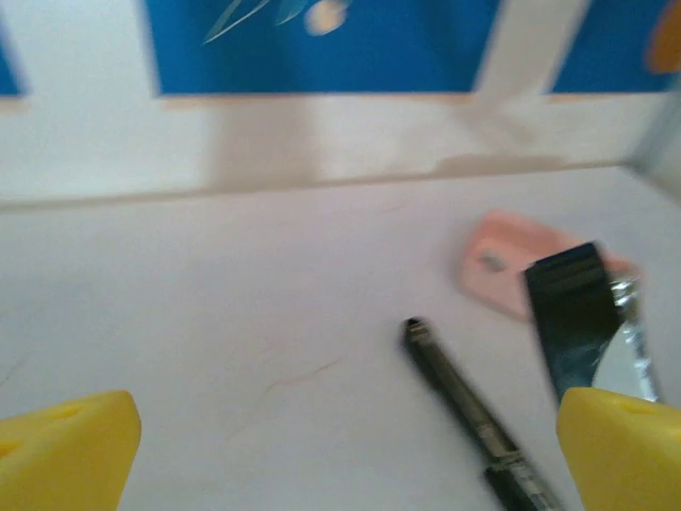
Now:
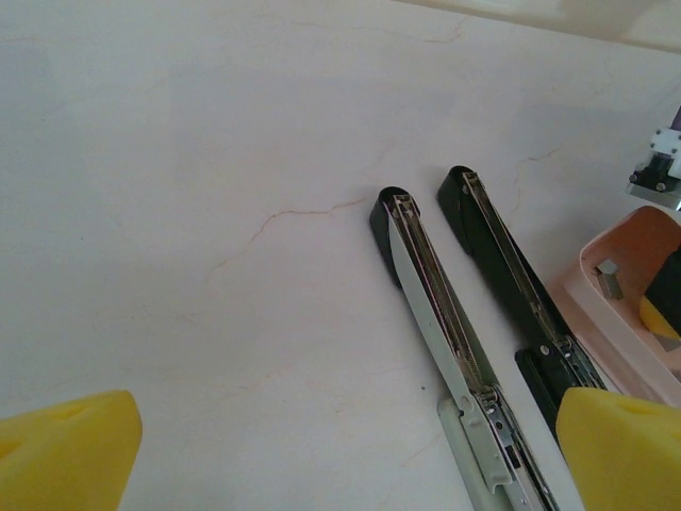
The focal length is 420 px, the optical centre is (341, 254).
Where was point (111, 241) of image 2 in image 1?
[149, 435]
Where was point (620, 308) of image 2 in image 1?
hidden
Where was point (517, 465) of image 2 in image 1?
out of view
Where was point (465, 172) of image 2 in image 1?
[414, 325]
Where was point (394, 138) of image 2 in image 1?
[360, 303]
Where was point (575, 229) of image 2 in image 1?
[525, 348]
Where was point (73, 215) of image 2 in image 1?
hidden
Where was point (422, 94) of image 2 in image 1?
[380, 259]
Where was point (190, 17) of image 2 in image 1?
[197, 241]
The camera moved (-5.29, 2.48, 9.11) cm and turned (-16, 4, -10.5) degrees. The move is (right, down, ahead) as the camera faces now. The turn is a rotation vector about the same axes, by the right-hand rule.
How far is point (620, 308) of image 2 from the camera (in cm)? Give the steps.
Match in image 1: hidden, so can't triangulate
Depth by eye ≈ 31.8 cm
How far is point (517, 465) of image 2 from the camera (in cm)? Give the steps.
Match in image 1: out of view, so can't triangulate
Depth by eye ≈ 20.9 cm
